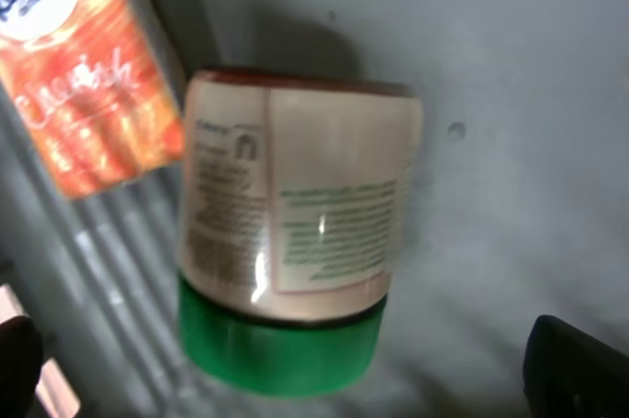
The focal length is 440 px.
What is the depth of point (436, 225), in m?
0.171
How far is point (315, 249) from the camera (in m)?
0.106
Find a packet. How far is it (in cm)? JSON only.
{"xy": [51, 15], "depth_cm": 13.2}
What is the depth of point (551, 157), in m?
0.162
